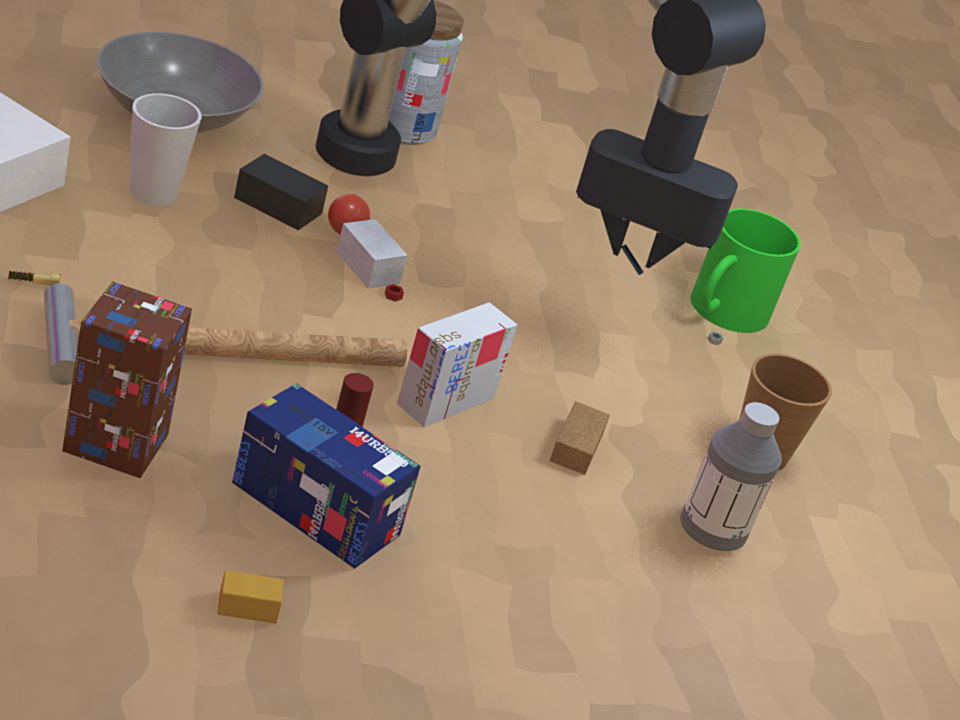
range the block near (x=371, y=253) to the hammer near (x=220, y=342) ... 0.2 metres.
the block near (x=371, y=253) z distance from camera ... 1.8 metres.
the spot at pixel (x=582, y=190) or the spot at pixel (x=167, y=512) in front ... The spot at pixel (x=167, y=512).
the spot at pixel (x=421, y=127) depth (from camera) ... 2.0 metres.
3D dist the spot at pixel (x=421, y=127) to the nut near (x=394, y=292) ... 0.3 metres.
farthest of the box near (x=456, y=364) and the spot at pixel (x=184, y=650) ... The box near (x=456, y=364).
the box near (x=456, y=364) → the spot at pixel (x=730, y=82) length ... 0.9 metres.
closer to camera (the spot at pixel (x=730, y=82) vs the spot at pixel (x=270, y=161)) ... The spot at pixel (x=270, y=161).
